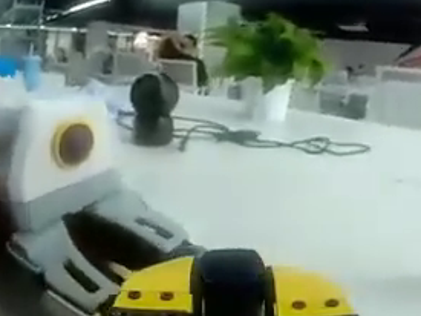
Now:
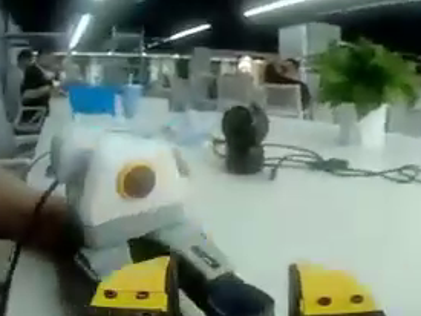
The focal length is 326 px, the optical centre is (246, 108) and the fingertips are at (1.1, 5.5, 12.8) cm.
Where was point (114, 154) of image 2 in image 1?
[48, 110]
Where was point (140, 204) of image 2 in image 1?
[76, 173]
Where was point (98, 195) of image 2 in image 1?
[31, 163]
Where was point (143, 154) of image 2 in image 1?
[80, 110]
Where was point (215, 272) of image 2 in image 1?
[170, 243]
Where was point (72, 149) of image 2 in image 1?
out of view
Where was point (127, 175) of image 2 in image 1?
[63, 137]
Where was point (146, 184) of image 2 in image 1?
[82, 148]
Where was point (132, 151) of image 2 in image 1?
[68, 106]
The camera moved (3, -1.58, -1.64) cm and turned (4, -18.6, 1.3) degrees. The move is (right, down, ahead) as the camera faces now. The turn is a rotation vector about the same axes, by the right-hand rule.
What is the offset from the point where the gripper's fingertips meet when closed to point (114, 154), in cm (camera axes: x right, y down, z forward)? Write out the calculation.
Match in image 1: (48, 110)
Lens distortion: too large to triangulate
Estimated depth ≈ 18.0 cm
Right of the camera ≈ -7.8 cm
Down from the camera ≈ 2.7 cm
From the fingertips = (right, down, depth) − fingertips = (-7.8, 2.7, 18.0) − (1.1, 5.5, 12.8) = (-8.9, -2.8, 5.2) cm
Between the fingers? no
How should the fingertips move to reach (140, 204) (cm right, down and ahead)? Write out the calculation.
Match in image 1: (76, 173)
Lens distortion: too large to triangulate
Estimated depth ≈ 19.1 cm
Right of the camera ≈ -6.7 cm
Down from the camera ≈ 6.0 cm
From the fingertips = (right, down, depth) − fingertips = (-6.7, 6.0, 19.1) − (1.1, 5.5, 12.8) = (-7.8, 0.5, 6.3) cm
Between the fingers? no
